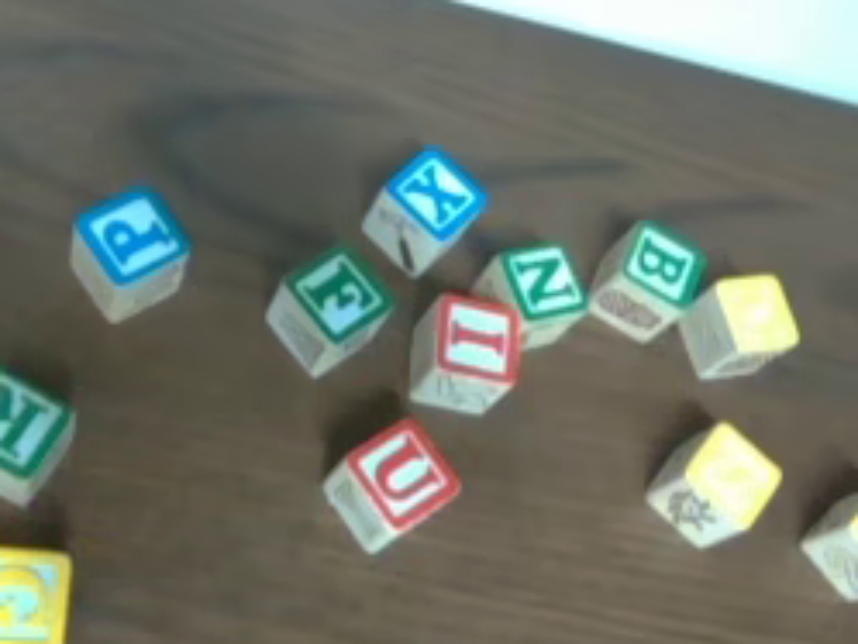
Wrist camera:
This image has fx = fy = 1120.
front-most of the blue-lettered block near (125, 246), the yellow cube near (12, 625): The yellow cube
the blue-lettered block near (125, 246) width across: 0.037 m
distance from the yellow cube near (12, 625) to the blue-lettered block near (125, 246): 0.128 m
